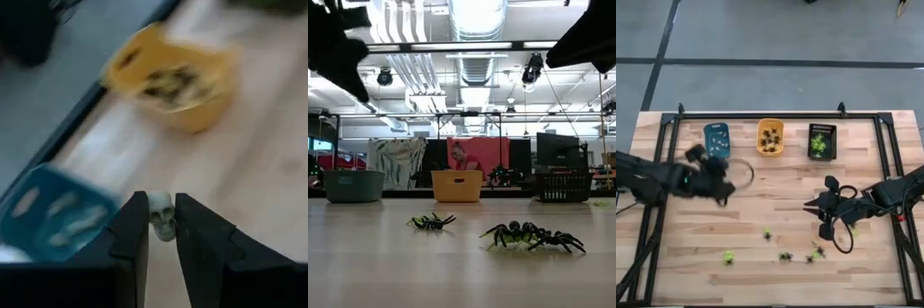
Hey, which is nearer the camera, the tiny pale skull seen at (161,213) or the spot at (158,98)?
=> the tiny pale skull seen at (161,213)
From the spot at (183,55), how far is the tiny pale skull seen at (161,213), in centimeters? A rough figure will do.
=> 31 cm
I'm trying to tell which is farther from the camera, the spot at (204,281) or the spot at (86,69).
=> the spot at (86,69)
Find the depth of the spot at (6,156). Answer in centimeters. A rough figure will do.
=> 184 cm
Quick one: depth of the spot at (183,55), in centimeters? A rough figure will do.
=> 37 cm
Judge whether the spot at (144,67) lies more than 20 cm away from the camera.
=> yes
Can you estimate how far the spot at (204,281) is from the spot at (9,220), in centimeters? A rough figure will do.
=> 30 cm
